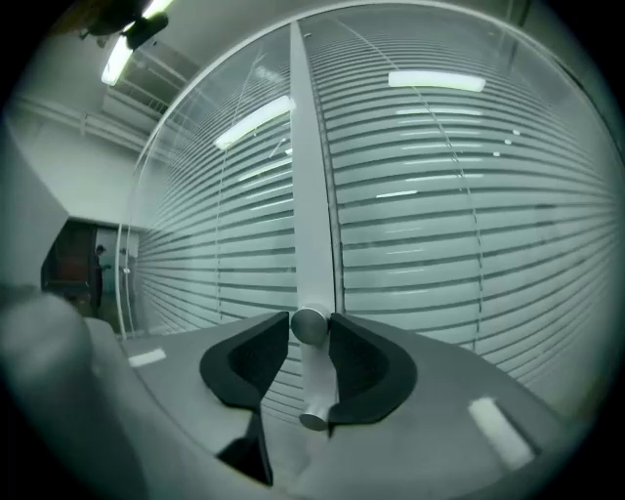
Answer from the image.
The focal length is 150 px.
Q: Quick one: depth of the small round knob at (310, 326)? Roughly is fine.
A: Around 10 cm
Q: Seen from the camera, which is farther off, the spot at pixel (278, 145) or the spot at pixel (196, 130)?
A: The spot at pixel (196, 130)
Q: The spot at pixel (279, 126) — depth? Roughly is fine.
A: Around 20 cm
Q: how far away is the spot at pixel (360, 150) from the camera in this shot
Roughly is fine.
A: Around 15 cm
Q: The spot at pixel (274, 130) or the spot at pixel (288, 362), farther from camera?
A: The spot at pixel (274, 130)
Q: How far into the scene is the spot at pixel (251, 257), counting from the camera? Roughly is fine.
A: Around 19 cm
Q: Distance, the small round knob at (310, 326) to the spot at pixel (278, 145)? Roughly is fine.
A: Around 24 cm
